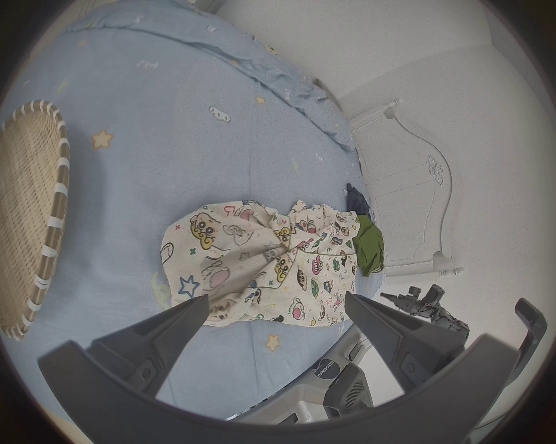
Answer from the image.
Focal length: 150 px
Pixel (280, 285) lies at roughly 24 cm from the camera.
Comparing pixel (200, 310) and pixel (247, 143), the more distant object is pixel (247, 143).
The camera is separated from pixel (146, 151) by 17 cm.
